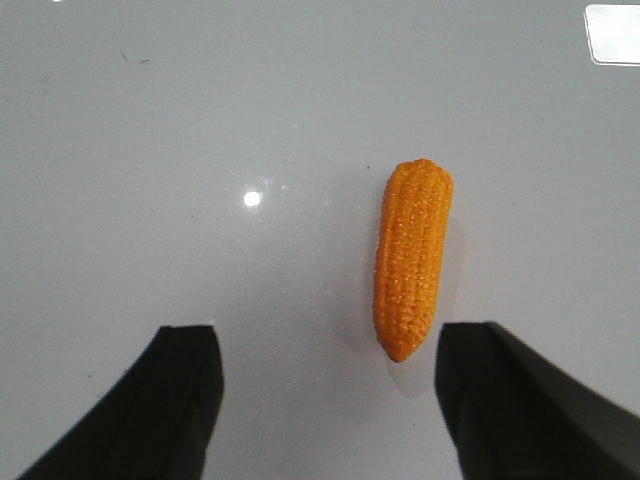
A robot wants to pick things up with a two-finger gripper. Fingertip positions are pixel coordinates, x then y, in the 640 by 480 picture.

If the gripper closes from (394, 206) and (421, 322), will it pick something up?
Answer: No

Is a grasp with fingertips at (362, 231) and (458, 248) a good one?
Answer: Yes

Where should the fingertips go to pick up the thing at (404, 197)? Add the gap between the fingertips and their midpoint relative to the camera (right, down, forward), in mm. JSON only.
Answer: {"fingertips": [[360, 254], [455, 272]], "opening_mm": 64, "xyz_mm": [61, 24, 333]}

